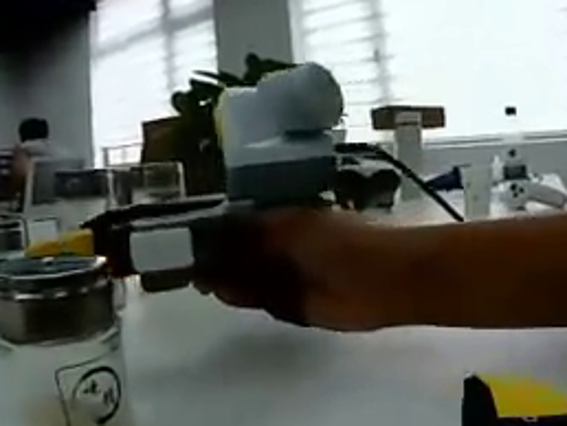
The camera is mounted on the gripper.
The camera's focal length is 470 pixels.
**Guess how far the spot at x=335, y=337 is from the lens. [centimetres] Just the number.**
30.0

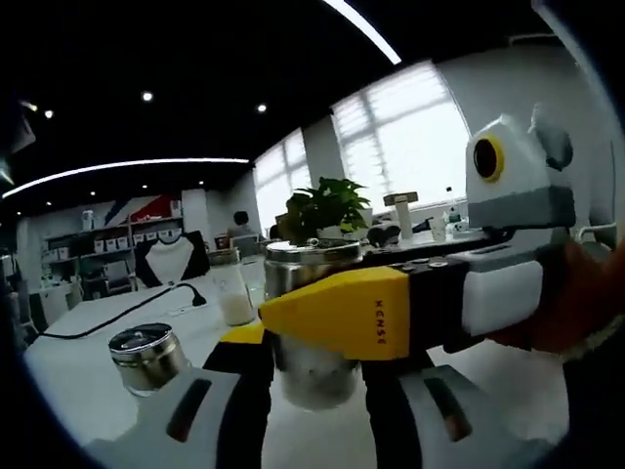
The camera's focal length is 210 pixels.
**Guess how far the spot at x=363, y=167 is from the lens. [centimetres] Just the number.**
256.0

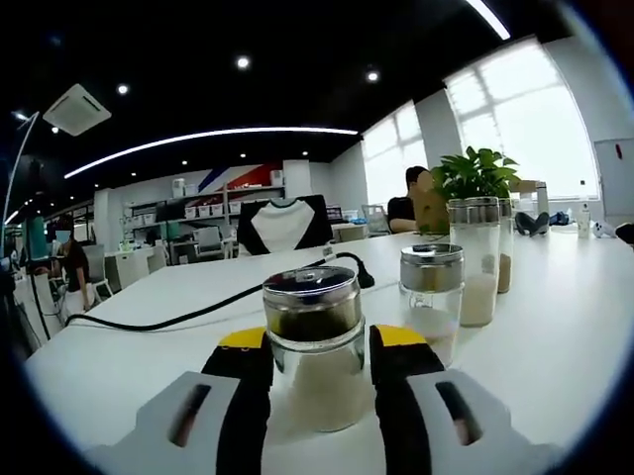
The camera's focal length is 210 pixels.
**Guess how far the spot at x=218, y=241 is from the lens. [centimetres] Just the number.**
365.7

